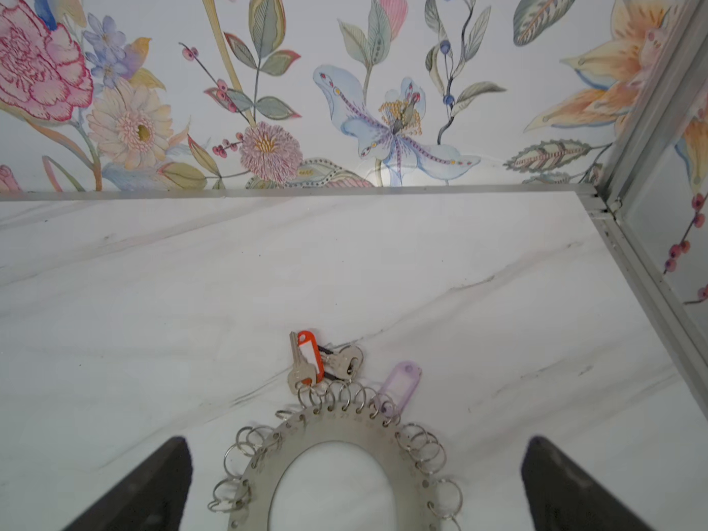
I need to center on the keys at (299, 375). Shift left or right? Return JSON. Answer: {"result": "left"}
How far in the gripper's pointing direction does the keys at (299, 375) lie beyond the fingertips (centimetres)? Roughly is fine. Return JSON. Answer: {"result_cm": 16}
